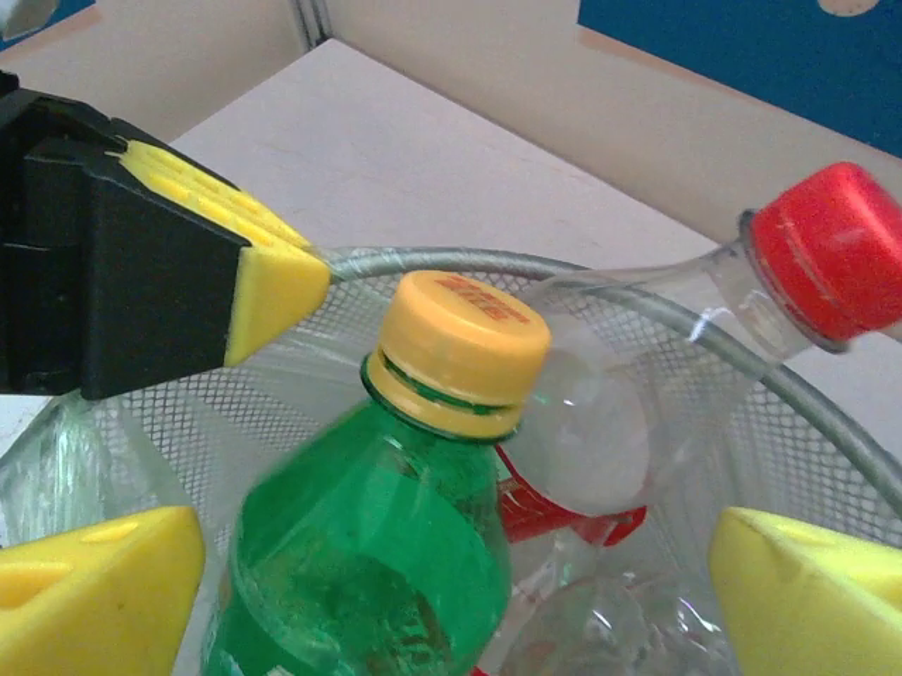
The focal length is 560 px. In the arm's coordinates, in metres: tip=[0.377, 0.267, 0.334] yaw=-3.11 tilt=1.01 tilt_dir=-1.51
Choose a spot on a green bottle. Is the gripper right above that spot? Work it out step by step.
Green bottle: at (372, 534)
Spot straight below the gripper: (458, 545)
Gap right in the picture ≈ -0.015 m
Gap up in the picture ≈ 0.001 m
Picture right, in the arm's axes = (cos(yaw), sin(yaw)) = (cos(-3.11), sin(-3.11)) = (-1.000, -0.032)
Picture up, in the arm's axes = (-sin(yaw), cos(yaw)) = (0.032, -1.000)
Move = gap right * picture right + gap up * picture up = -0.015 * (-1.000, -0.032) + 0.001 * (0.032, -1.000) = (0.015, -0.001) m
Goal = tip + move = (0.377, 0.267) + (0.015, -0.001) = (0.392, 0.266) m
Distance to move = sqrt(0.015^2 + (-0.001)^2) = 0.015 m
Lined up (within 0.02 m)? 0.015 < 0.02, so yes
